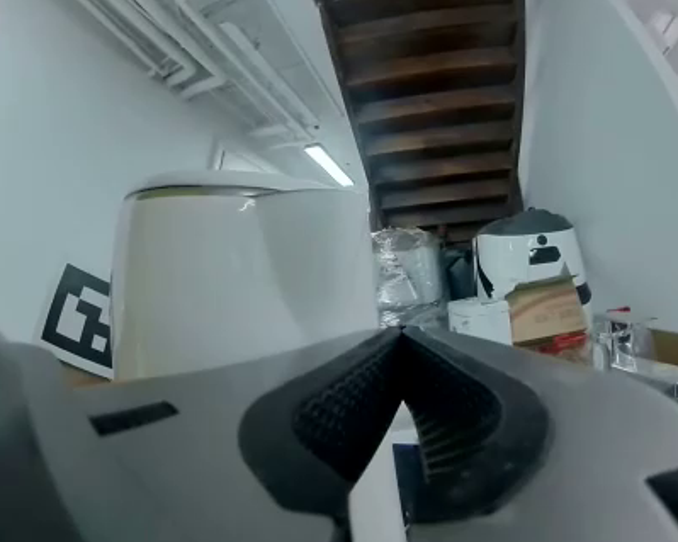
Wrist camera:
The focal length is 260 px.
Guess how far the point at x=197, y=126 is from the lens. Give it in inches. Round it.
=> about 78 in
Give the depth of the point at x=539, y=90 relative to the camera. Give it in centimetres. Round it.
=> about 108 cm
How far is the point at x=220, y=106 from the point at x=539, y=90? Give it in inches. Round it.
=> about 109 in
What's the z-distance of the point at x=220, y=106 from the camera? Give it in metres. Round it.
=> about 2.14 m
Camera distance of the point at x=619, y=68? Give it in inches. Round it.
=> about 15 in
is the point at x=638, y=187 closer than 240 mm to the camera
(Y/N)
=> N
